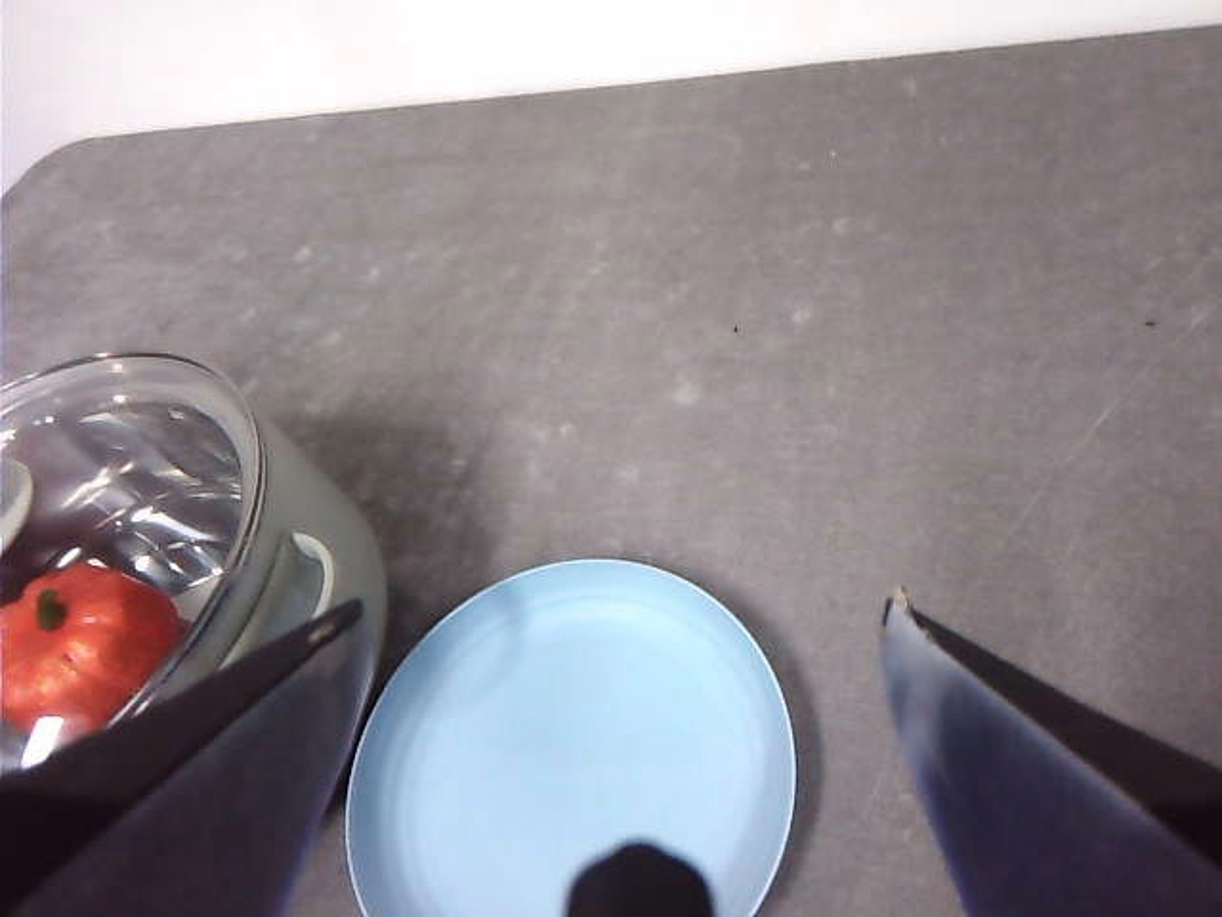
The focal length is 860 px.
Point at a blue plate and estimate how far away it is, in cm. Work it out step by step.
Position in the image: (592, 707)
Edge pixels: (571, 562), (571, 881)
Apparent size = 881 - 562 = 319 px
Physical size ≈ 14.2 cm
Distance from the camera = focal length × physical size / apparent size = 860 × 14.2 / 319 = 38.3 cm
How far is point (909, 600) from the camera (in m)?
0.402
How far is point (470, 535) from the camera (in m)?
0.486
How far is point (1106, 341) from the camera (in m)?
0.460
